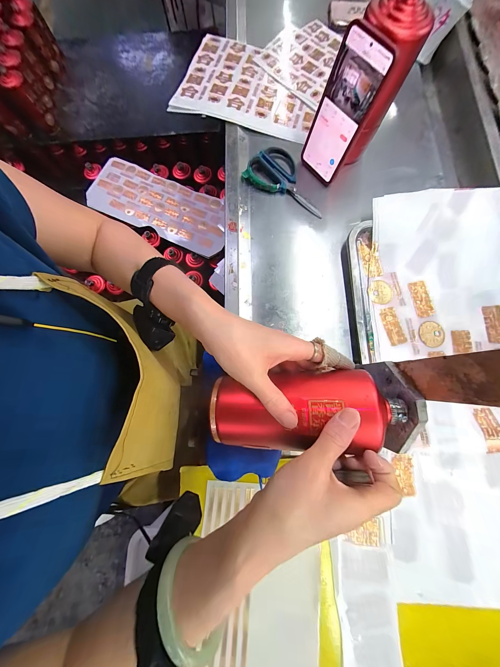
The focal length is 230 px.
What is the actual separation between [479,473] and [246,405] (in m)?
0.348

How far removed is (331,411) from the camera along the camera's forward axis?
0.687 ft

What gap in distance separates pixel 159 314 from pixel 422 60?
81.4cm

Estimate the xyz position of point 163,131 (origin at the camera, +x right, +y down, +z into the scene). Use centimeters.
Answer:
(-35.3, -82.0, 92.8)

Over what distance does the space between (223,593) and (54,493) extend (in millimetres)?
131

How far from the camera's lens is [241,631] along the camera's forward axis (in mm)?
278

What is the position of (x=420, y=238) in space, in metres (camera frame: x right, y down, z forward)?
(0.287, -0.159, 0.384)

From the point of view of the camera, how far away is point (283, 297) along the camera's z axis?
0.375 meters

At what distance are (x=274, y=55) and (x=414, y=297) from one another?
1.949ft

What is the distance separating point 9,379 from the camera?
0.529 feet

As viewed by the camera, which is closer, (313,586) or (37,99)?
(313,586)

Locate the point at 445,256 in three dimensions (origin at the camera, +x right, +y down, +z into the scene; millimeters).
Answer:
(325, -127, 379)

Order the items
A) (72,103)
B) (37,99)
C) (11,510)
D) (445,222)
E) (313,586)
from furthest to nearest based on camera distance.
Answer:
1. (72,103)
2. (37,99)
3. (445,222)
4. (313,586)
5. (11,510)

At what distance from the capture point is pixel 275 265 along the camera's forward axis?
388 mm

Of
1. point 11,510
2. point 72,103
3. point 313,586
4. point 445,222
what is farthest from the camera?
point 72,103

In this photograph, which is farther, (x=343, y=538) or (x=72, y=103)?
(x=72, y=103)

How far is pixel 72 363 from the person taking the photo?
0.196 m

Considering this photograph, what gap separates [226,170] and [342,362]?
40.0cm

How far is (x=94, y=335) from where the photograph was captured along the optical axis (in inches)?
8.14

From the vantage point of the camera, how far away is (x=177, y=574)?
190 mm

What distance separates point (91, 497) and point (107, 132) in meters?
1.338

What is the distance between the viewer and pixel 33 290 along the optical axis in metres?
0.168

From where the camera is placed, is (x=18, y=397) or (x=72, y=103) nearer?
(x=18, y=397)
